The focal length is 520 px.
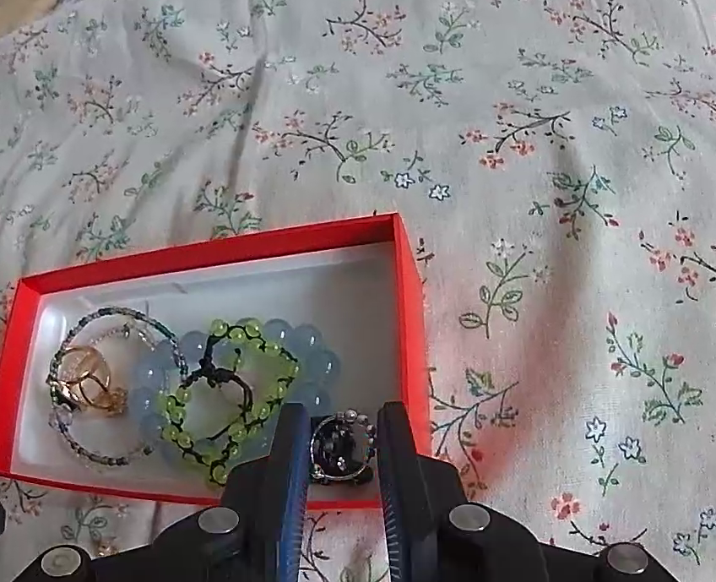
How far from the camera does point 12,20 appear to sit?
36.2 cm

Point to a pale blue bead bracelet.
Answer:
(315,363)

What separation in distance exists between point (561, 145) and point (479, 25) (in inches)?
5.20

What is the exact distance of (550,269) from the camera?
0.690 feet

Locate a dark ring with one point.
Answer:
[340, 448]

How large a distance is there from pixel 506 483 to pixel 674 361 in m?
0.085

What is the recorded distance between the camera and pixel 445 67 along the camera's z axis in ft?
0.977

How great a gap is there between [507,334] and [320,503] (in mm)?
107

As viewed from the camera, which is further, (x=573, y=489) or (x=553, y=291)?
(x=553, y=291)

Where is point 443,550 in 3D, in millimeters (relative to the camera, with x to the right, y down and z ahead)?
(13, 40, 72)

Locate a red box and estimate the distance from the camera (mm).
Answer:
(11, 358), 195 mm

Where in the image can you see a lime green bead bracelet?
[226, 393]

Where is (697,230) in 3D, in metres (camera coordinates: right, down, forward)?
(0.156, -0.028, 0.201)

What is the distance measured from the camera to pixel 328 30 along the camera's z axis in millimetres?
330

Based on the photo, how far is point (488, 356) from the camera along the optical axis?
0.665 ft

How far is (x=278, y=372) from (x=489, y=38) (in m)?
0.263

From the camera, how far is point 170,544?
7.0 cm

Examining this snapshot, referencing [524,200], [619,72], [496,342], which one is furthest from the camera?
[619,72]

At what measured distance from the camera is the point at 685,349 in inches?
7.16

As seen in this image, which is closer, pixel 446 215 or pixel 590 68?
pixel 446 215

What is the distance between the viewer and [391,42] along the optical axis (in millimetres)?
321
